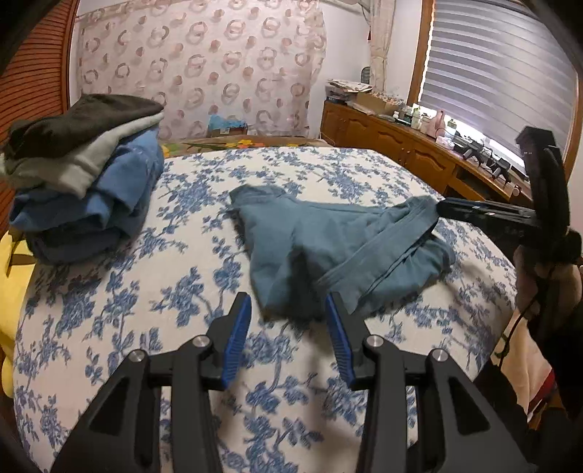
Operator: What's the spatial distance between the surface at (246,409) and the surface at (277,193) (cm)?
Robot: 20.3
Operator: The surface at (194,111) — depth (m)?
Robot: 1.600
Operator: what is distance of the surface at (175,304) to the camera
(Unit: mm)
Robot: 151
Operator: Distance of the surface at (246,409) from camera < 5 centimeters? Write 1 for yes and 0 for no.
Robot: 0
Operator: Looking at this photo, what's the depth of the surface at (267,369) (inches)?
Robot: 5.0
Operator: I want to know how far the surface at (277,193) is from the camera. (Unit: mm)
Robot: 238
